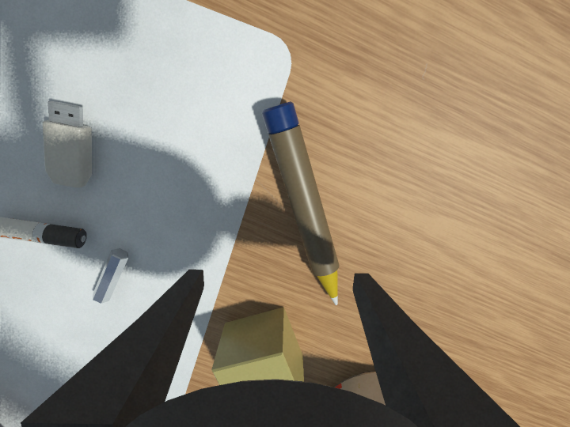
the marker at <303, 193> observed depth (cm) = 15.1
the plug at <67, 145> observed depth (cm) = 15.0
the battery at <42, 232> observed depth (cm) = 16.6
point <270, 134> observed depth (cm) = 14.7
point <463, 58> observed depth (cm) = 14.5
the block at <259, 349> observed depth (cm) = 16.4
